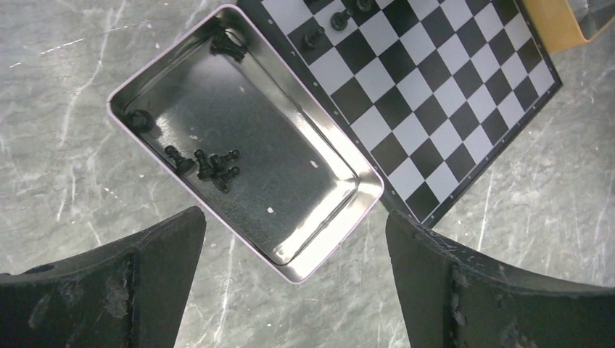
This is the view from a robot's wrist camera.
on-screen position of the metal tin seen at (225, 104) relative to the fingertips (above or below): above
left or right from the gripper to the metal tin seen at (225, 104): left
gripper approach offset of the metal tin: 13.4 centimetres
